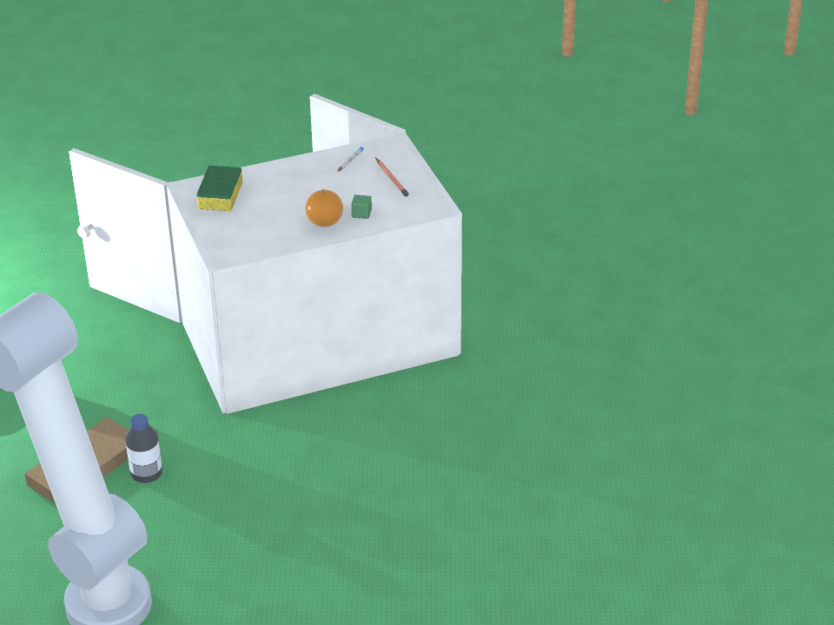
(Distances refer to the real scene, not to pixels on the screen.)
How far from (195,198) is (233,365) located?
1.042ft

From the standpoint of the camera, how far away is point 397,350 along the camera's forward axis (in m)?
3.373

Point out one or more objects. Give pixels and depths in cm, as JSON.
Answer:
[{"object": "cube", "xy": [361, 207], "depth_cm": 321.3}, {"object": "sponge", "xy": [219, 188], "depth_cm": 325.1}]

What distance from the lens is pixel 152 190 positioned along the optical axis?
3.344m

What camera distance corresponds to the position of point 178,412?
3.316m

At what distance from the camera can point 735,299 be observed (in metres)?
3.570

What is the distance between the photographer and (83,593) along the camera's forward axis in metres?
2.877

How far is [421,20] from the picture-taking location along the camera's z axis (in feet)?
14.679

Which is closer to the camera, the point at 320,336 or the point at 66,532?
the point at 66,532

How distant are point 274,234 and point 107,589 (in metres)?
0.714

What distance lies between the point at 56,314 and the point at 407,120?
1613 millimetres

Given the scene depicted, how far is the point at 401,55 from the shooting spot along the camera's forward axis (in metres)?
4.337

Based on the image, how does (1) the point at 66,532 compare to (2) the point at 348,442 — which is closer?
(1) the point at 66,532

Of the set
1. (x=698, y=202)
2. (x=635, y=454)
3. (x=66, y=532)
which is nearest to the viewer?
(x=66, y=532)

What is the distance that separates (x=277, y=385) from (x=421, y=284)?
0.328 meters

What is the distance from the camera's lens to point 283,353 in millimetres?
3276

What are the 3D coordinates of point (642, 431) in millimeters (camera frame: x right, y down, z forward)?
(411, 218, 3263)

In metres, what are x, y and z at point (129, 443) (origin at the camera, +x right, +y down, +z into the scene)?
(-0.503, 0.228, 3.121)
